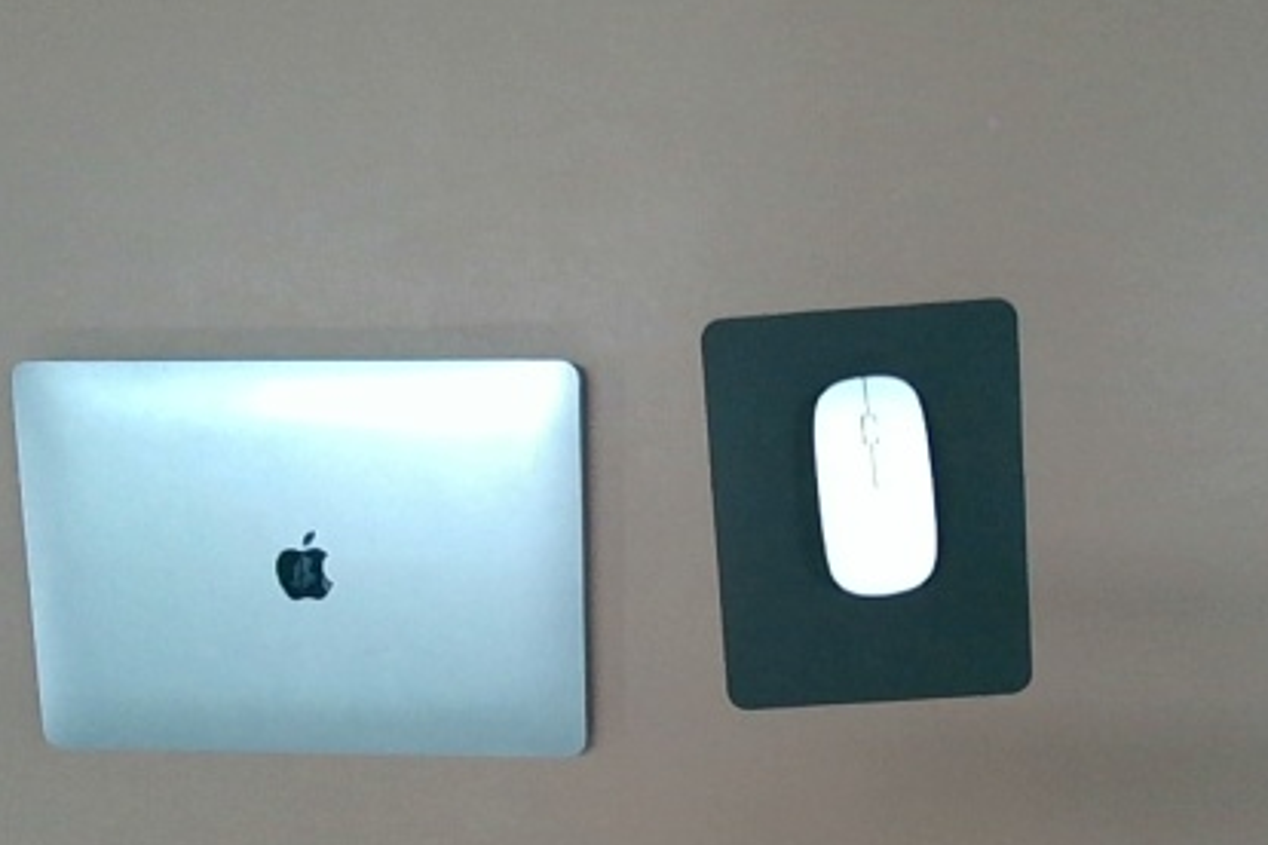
which is bigger between the silver laptop @ x=304, y=558 and the white mouse @ x=868, y=424
the silver laptop

Would a 3 centimetres slot accommodate the white mouse @ x=868, y=424 widthwise? Write 1 for yes and 0 for no.
0

how wide would u say the silver laptop @ x=304, y=558 is
around 21.1 centimetres

